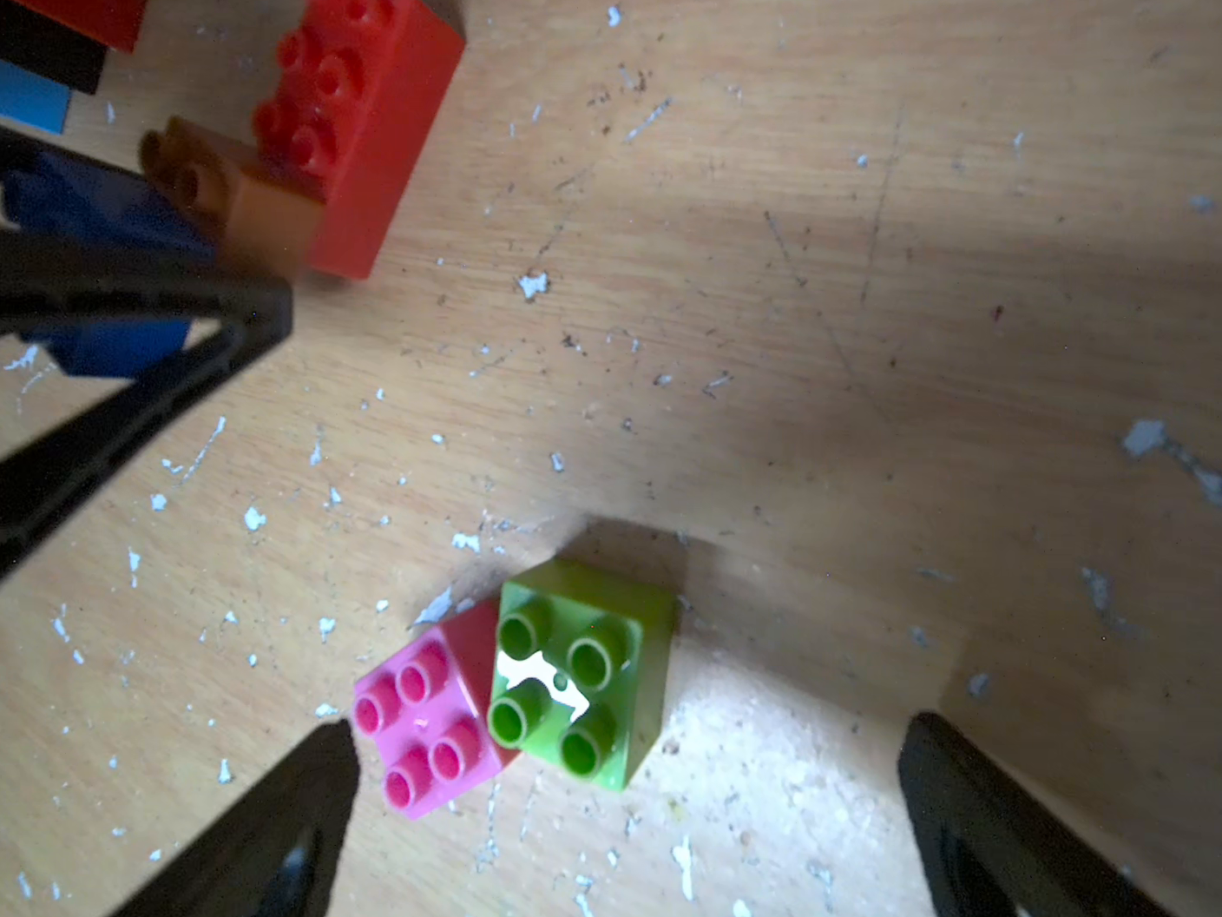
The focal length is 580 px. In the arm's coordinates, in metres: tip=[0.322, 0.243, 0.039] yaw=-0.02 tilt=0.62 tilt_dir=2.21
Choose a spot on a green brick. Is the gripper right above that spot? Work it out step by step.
Green brick: pixel (582, 623)
Going straight down, the gripper lands at: (646, 709)
Offset right in the image ≈ -0.011 m
Offset up in the image ≈ 0.014 m
Image right, in the arm's axes = (cos(yaw), sin(yaw)) = (cos(-0.02), sin(-0.02)) = (1.000, -0.020)
Image up, in the arm's axes = (-sin(yaw), cos(yaw)) = (0.020, 1.000)
Move = offset right × image right + offset up × image up = -0.011 × (1.000, -0.020) + 0.014 × (0.020, 1.000) = (-0.011, 0.014) m
New position = tip + move = (0.322, 0.243) + (-0.011, 0.014) = (0.311, 0.257) m
Distance to move = √((-0.011)² + 0.014²) = 0.018 m
Lined up (within 0.02 m)? 0.018 < 0.02, so yes
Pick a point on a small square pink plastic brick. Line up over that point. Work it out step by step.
Small square pink plastic brick: pixel (421, 699)
Going straight down, the gripper lands at: (646, 709)
Offset right in the image ≈ -0.048 m
Offset up in the image ≈ -0.005 m
Image right, in the arm's axes = (cos(yaw), sin(yaw)) = (cos(-0.02), sin(-0.02)) = (1.000, -0.020)
Image up, in the arm's axes = (-sin(yaw), cos(yaw)) = (0.020, 1.000)
Move = offset right × image right + offset up × image up = -0.048 × (1.000, -0.020) + (-0.005) × (0.020, 1.000) = (-0.048, -0.004) m
New position = tip + move = (0.322, 0.243) + (-0.048, -0.004) = (0.274, 0.239) m
Distance to move = √((-0.048)² + (-0.004)²) = 0.048 m
Lined up to begin with (within 0.02 m)? 0.048 ≥ 0.02, so no
